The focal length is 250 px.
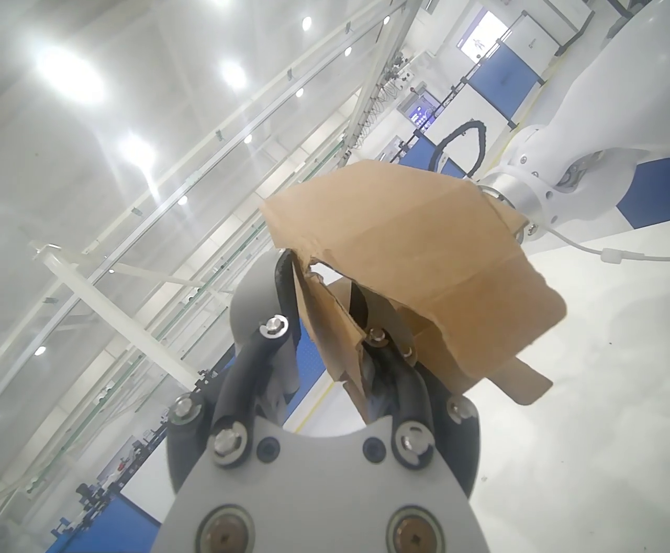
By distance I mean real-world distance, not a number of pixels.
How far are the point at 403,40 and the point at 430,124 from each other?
127.07 inches

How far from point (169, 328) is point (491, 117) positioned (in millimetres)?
6827

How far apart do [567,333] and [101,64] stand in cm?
436.1

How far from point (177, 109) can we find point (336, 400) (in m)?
4.435

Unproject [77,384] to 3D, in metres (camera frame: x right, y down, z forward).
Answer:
(-4.894, 2.131, 4.595)

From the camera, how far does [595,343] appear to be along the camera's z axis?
12.79 inches

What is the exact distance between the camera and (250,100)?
13.885 ft

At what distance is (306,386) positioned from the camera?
122.44 inches

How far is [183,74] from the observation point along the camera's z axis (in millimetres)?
3218

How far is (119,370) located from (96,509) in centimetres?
231.5

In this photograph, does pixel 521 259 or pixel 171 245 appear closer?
pixel 521 259

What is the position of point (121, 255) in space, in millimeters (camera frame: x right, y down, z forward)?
(-3420, -348, 4062)

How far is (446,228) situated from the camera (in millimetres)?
84

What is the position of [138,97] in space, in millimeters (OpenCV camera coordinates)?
(-2406, -2309, 3023)

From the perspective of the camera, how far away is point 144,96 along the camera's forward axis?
3060 millimetres

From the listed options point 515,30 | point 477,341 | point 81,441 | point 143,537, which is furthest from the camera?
point 81,441

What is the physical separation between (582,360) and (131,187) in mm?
5012

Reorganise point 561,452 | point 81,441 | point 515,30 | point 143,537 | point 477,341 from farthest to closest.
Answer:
point 81,441
point 515,30
point 143,537
point 561,452
point 477,341

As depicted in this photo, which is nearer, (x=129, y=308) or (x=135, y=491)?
(x=135, y=491)

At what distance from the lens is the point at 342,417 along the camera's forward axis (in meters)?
2.243

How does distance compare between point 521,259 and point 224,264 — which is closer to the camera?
point 521,259

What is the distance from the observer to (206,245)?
18.706 ft

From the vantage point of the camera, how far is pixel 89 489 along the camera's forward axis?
3.494 metres
